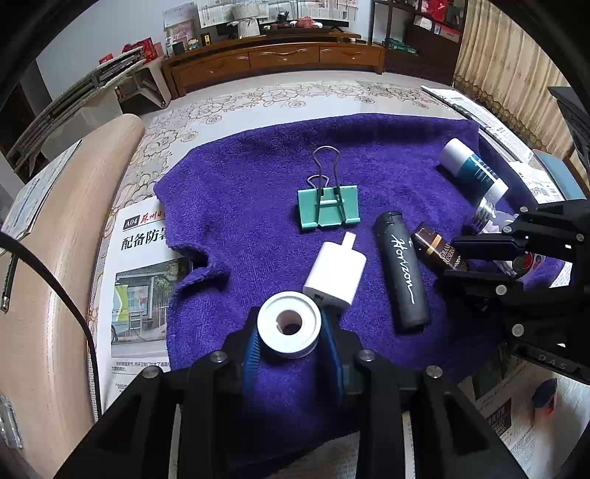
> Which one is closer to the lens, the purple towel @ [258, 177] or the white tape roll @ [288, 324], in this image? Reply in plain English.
For the purple towel @ [258, 177] versus the white tape roll @ [288, 324], closer to the camera is the white tape roll.
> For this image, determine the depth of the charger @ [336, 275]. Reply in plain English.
The depth of the charger @ [336, 275] is 4.3 inches.
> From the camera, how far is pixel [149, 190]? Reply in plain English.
The z-distance from the camera to pixel [149, 190] is 7.7 inches.
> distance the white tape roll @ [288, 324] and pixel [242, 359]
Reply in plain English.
The 3D distance between the white tape roll @ [288, 324] and pixel [242, 359] comes to 1.4 inches.
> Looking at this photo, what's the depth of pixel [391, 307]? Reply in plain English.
Pixel [391, 307] has a depth from the camera of 4.9 inches.
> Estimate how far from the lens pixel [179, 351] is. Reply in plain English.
The image puts pixel [179, 351] at a depth of 3.6 inches.
